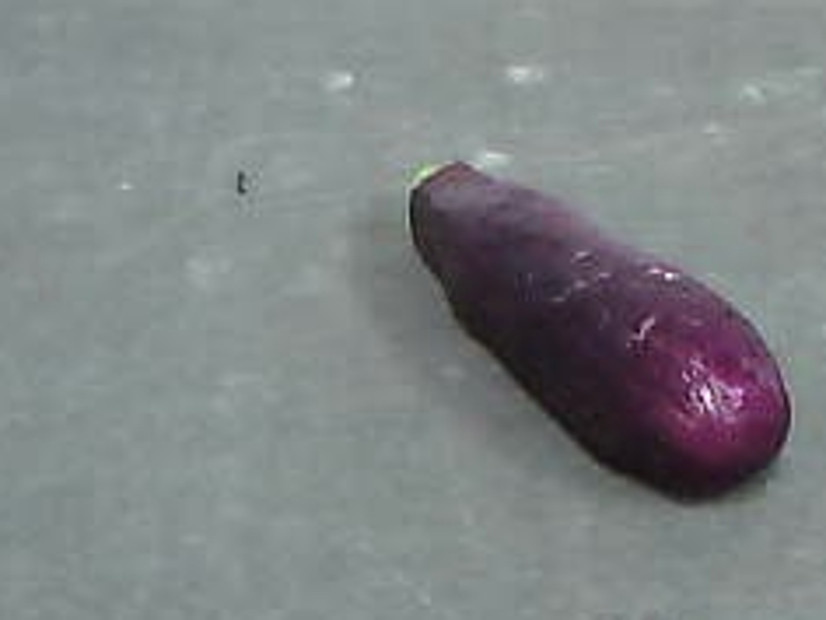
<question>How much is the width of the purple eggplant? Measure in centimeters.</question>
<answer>About 4.2 centimetres.</answer>
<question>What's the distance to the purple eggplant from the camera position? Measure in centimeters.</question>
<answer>About 34.7 centimetres.</answer>
